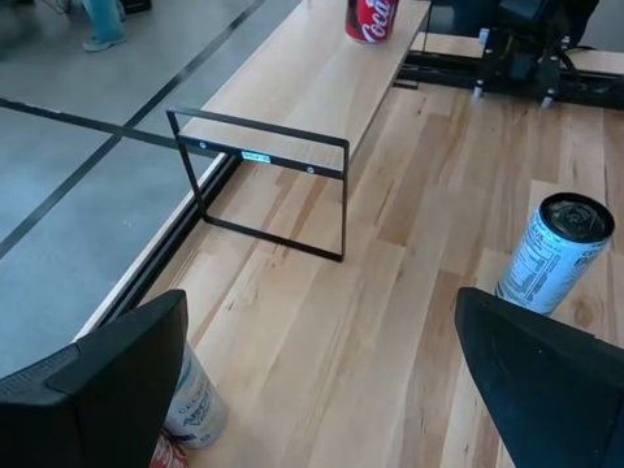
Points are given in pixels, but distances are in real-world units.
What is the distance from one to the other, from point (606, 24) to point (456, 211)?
2.165 feet

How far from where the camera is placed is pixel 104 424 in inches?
2.61

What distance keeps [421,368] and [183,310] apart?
1.249 ft

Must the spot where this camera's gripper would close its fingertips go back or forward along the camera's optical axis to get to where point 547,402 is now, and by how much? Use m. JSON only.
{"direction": "back", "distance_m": 0.033}

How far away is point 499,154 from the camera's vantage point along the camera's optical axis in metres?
0.64

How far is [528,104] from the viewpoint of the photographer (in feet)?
2.32

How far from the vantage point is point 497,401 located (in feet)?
0.30

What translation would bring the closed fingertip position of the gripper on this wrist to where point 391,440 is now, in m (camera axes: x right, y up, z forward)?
(0.070, -0.171, 0.281)

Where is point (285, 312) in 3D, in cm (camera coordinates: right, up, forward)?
(-3.1, -9.0, 47.9)

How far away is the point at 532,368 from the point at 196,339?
0.43 meters

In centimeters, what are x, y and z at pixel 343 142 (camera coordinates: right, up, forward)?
(3.0, 8.9, 41.1)

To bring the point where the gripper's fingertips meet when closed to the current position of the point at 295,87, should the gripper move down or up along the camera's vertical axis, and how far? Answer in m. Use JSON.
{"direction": "up", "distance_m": 0.197}

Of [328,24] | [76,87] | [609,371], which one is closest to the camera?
[609,371]

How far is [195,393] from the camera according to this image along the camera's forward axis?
0.33 meters

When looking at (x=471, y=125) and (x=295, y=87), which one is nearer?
(x=295, y=87)

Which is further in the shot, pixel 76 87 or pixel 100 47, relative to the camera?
pixel 100 47

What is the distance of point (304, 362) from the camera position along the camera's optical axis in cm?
44.1

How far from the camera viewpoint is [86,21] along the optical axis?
118.19 inches

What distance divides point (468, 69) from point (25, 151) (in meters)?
2.17

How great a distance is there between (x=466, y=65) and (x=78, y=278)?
146.9cm

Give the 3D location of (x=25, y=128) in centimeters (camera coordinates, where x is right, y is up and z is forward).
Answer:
(-156.4, 57.9, 218.4)

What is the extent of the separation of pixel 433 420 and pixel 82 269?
153.3 cm

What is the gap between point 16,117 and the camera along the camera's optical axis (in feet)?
7.38

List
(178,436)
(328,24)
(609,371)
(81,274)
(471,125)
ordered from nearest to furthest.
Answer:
1. (609,371)
2. (178,436)
3. (328,24)
4. (471,125)
5. (81,274)

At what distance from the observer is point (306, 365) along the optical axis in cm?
43.9

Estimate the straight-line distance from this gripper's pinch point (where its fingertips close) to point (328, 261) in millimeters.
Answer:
415

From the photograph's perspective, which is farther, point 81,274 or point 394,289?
point 81,274
